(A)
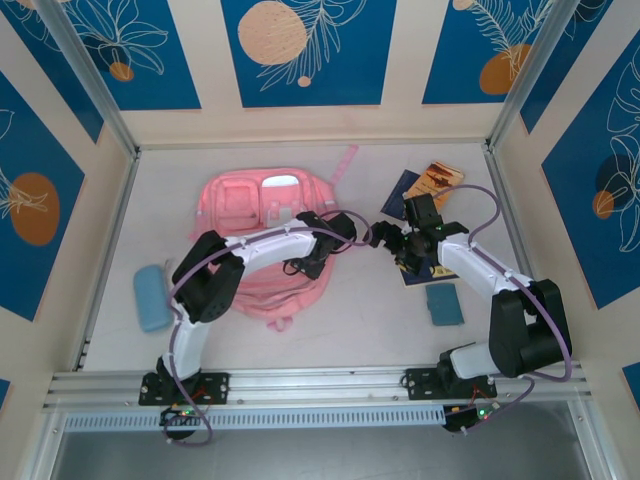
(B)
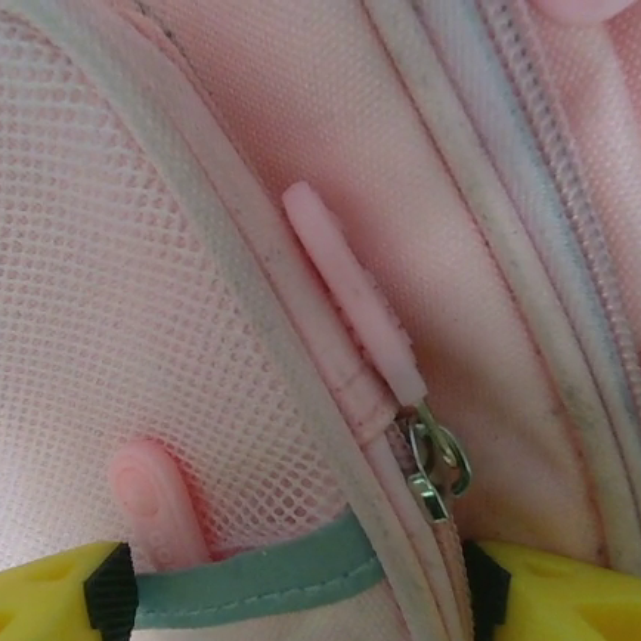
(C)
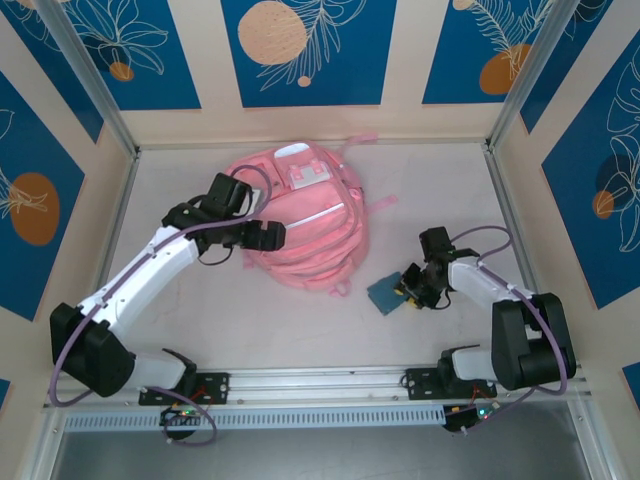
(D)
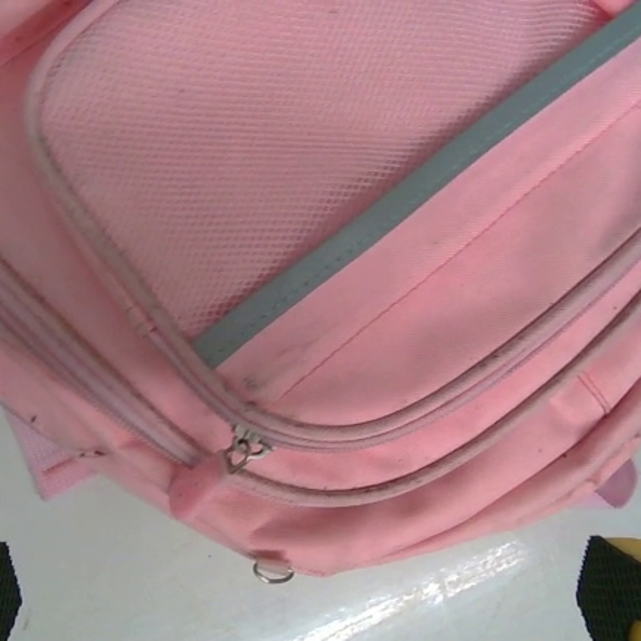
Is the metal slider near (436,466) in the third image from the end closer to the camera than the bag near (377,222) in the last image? Yes
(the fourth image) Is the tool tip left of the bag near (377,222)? Yes
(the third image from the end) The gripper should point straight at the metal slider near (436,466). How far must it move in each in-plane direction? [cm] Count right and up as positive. 1.7, 2.8
